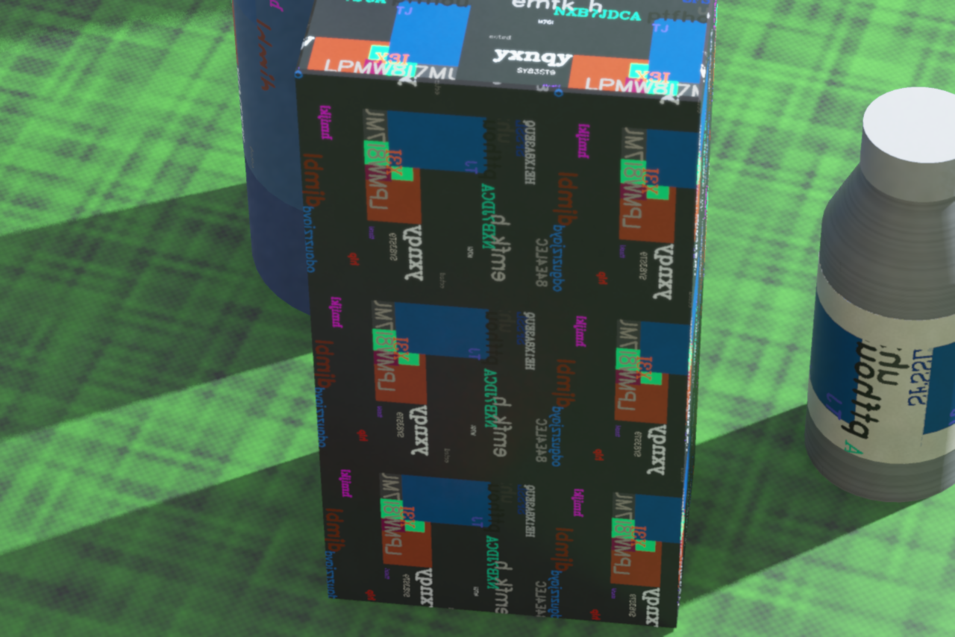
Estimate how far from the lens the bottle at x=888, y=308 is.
82.6 cm.
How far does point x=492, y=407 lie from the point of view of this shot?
79.3 cm.
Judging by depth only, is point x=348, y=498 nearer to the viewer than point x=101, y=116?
Yep.
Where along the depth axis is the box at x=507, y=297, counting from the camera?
76.7 cm.
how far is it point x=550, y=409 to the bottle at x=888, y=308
9.8 cm.
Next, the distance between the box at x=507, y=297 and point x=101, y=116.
26.8 cm.
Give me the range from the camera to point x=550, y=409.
79.1 cm.
